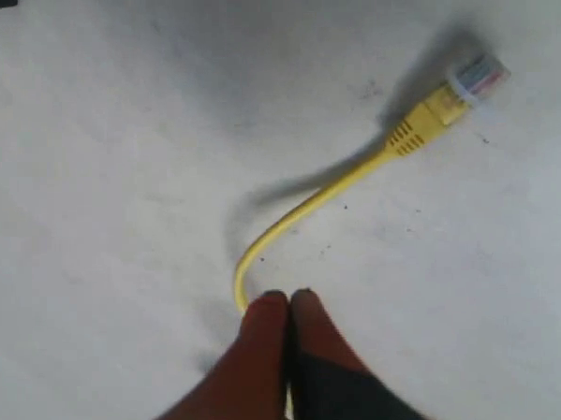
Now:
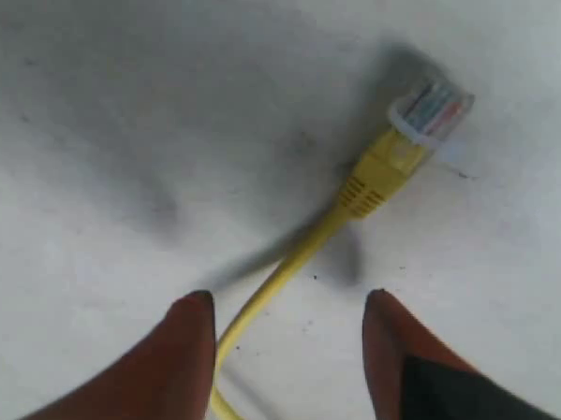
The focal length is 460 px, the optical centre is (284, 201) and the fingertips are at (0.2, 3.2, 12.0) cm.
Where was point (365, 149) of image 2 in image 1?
[419, 100]
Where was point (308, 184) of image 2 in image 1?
[364, 125]
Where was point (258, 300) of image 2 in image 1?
[289, 219]
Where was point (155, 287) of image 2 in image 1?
[211, 192]
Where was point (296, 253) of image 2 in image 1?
[332, 185]
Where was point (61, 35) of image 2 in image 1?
out of view
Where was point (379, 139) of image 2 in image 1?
[433, 93]
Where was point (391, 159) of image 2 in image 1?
[438, 110]
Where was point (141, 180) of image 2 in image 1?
[233, 98]
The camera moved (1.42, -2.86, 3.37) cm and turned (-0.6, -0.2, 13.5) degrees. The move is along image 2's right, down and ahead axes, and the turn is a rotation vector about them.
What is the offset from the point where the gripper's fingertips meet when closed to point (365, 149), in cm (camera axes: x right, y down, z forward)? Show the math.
In image 1: (419, 100)
Lens distortion: small
With the camera's turn undone = (419, 100) rotated by (0.6, 0.2, -13.5) degrees = (393, 66)
Shift in y = 66 − 149 = -83 px
Pixels from centre = 66 − 201 = -135 px
Depth = (focal length × move down − pixels from centre × move ahead) / shift = (460 × (-2.86) − (-135) × 3.37) / (-83) = (-1315.6 − (-454.95)) / (-83) = -860.65 / (-83) = 10.4 cm
Right of the camera = (x − centre x) × depth / focal length = (365 − 284) × 10.4 / 460 = 1.8 cm
Down from the camera = (y − centre y) × depth / focal length = (149 − 201) × 10.4 / 460 = -1.2 cm
Offset = (right, down, depth) − fingertips = (1.8, -1.2, 10.4) − (0.2, 3.2, 12.0) = (1.6, -4.4, -1.6) cm
Between the fingers? no
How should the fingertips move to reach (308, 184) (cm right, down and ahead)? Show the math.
In image 1: (364, 125)
Lens distortion: small
With the camera's turn undone = (364, 125) rotated by (0.6, 0.2, -13.5) degrees = (345, 103)
Shift in y = 103 − 184 = -81 px
Pixels from centre = 103 − 201 = -98 px
Depth = (focal length × move down − pixels from centre × move ahead) / shift = (460 × (-2.86) − (-98) × 3.37) / (-81) = (-1315.6 − (-330.26)) / (-81) = -985.34 / (-81) = 12.2 cm
Right of the camera = (x − centre x) × depth / focal length = (308 − 284) × 12.2 / 460 = 0.6 cm
Down from the camera = (y − centre y) × depth / focal length = (184 − 201) × 12.2 / 460 = -0.5 cm
Offset = (right, down, depth) − fingertips = (0.6, -0.5, 12.2) − (0.2, 3.2, 12.0) = (0.4, -3.7, 0.2) cm
Between the fingers? no
